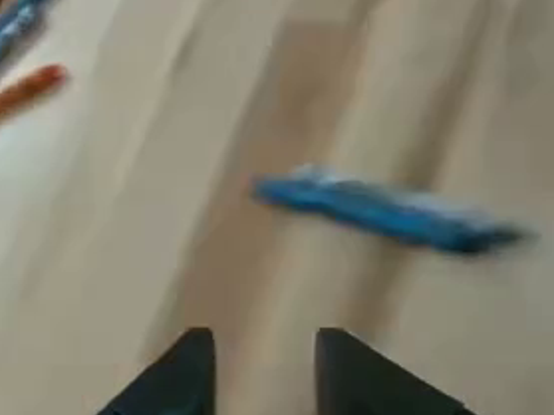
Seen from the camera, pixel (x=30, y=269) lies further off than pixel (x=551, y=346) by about 6.0 centimeters.
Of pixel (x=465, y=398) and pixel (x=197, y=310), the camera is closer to pixel (x=465, y=398).
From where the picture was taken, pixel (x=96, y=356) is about 26.2 centimeters away.
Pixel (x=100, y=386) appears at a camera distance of 25.7 centimeters.
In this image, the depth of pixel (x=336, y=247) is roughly 25.5 centimeters.
